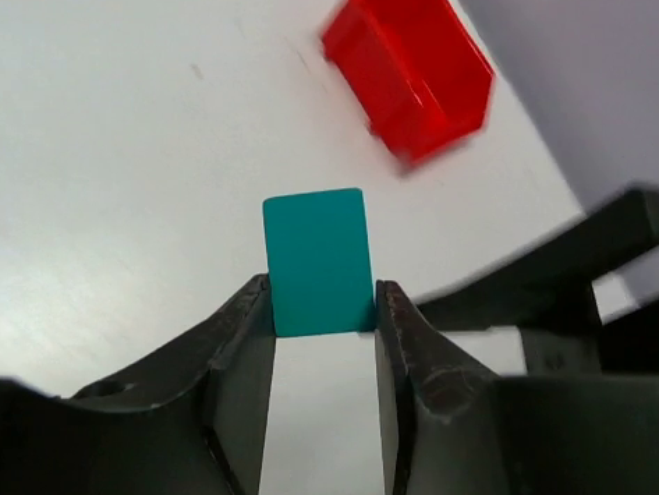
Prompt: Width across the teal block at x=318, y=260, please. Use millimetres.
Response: 26

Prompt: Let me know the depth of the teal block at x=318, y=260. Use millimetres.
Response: 140

